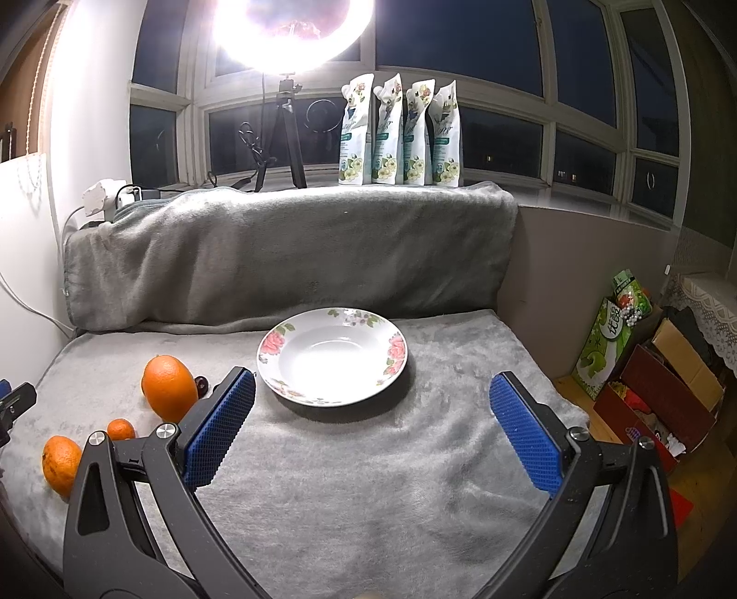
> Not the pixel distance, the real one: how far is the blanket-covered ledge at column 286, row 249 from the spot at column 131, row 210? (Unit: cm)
27.0cm
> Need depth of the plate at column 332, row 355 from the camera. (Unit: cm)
35.2cm
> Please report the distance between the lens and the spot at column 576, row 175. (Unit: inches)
44.8in
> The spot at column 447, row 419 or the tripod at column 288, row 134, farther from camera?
the tripod at column 288, row 134
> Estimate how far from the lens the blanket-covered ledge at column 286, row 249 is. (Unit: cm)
36.6cm
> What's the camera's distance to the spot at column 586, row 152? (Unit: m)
1.080m
